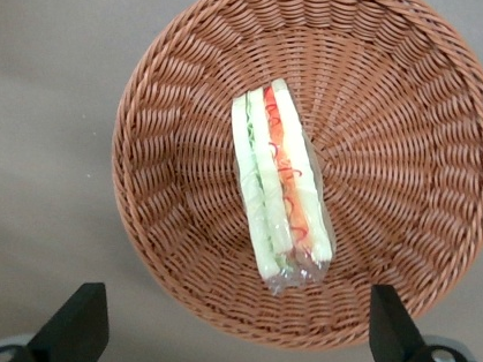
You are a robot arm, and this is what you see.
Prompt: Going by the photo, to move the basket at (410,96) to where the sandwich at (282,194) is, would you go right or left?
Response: left

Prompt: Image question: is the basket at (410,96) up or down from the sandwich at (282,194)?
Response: up

